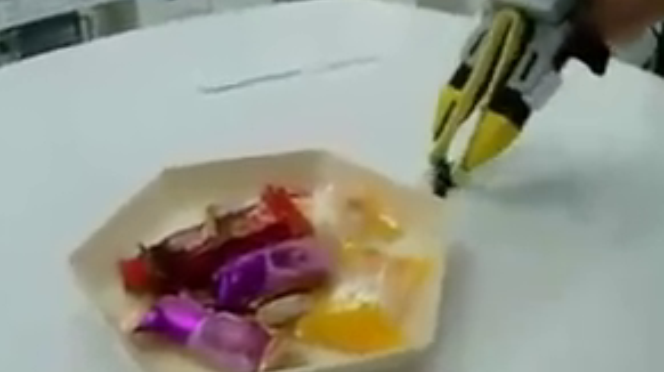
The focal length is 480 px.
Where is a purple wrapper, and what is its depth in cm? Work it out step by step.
Location: (265, 275)
Endpoints: (217, 290), (326, 256)
Size in the image = sqrt((326 - 217)^2 + (290 - 256)^2) = 114 px
Actual size: about 6.0 cm
Depth = focal length * actual size / size in the image = 480 * 6.0 / 114 = 25.3 cm
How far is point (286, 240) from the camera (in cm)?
26.9
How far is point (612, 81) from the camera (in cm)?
65.6
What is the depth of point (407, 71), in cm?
63.9
